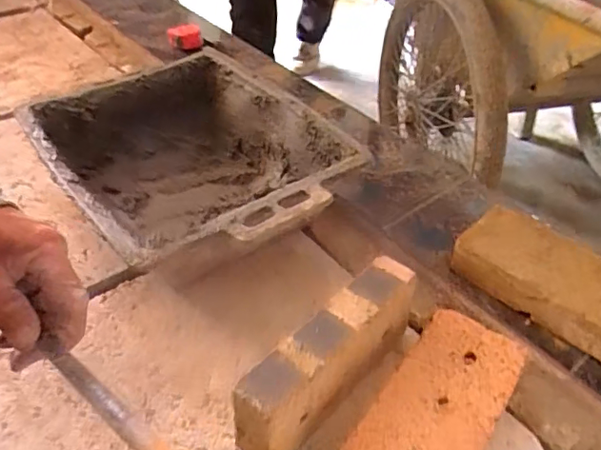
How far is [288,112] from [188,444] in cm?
48.7

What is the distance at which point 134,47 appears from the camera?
1.192 m

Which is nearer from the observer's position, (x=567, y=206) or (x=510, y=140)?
(x=567, y=206)

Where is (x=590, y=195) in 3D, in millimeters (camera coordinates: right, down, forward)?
(950, -97, 1720)

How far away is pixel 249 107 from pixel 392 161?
0.847 ft

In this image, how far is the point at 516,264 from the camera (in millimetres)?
656

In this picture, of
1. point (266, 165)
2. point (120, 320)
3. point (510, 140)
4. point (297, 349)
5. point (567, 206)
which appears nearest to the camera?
point (297, 349)

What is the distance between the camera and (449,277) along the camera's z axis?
0.724m

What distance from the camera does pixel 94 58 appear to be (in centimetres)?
119.9

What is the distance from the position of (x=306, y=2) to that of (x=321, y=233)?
4.434 ft

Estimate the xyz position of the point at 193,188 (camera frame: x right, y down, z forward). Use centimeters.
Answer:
(-16.9, -5.8, 85.6)

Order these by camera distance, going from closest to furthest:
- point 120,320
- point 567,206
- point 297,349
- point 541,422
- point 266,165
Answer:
point 297,349, point 541,422, point 120,320, point 266,165, point 567,206

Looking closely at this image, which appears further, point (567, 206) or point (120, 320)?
point (567, 206)

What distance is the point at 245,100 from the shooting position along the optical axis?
89.7 centimetres

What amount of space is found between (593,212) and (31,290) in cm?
174.5

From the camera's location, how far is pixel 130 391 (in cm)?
60.7

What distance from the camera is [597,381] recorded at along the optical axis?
0.590m

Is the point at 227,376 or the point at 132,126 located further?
the point at 132,126

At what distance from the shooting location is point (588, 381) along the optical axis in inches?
23.34

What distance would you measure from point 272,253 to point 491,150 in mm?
591

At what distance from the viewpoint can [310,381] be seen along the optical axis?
1.610ft

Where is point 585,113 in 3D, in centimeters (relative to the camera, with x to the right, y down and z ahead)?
(101.1, -39.6, 186.8)

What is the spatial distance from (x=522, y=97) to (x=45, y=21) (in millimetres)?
1164
